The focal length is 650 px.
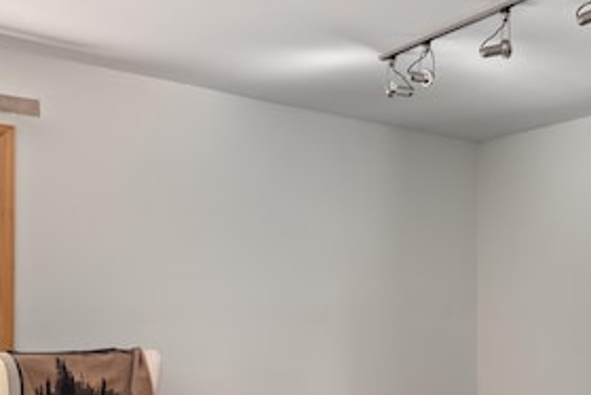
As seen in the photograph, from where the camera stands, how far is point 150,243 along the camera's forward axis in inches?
150

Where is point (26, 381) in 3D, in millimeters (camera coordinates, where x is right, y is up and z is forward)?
(-1175, -822, 2978)

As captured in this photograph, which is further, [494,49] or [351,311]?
[351,311]

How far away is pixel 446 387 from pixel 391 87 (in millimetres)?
2495

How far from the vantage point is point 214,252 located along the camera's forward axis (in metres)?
4.01

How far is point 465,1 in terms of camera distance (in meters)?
2.75

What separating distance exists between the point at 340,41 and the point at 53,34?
4.39 ft

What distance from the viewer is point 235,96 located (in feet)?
13.8

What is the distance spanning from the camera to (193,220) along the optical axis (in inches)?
156

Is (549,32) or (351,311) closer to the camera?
(549,32)

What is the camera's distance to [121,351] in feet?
10.9

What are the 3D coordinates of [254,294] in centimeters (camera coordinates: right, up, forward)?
(-25, -62, 411)

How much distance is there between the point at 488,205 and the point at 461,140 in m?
0.56

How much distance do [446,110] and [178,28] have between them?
6.35 ft

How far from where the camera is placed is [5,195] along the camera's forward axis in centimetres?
346

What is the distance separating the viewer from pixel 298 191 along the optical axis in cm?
436

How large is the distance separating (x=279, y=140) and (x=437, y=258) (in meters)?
1.56

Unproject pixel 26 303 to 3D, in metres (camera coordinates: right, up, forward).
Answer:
(-1.33, -0.55, 3.43)

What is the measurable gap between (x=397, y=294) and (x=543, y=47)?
213 cm

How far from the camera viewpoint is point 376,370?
4.55m

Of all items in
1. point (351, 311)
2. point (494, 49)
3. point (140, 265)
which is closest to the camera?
point (494, 49)

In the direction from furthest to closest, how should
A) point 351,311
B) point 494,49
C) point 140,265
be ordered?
point 351,311, point 140,265, point 494,49
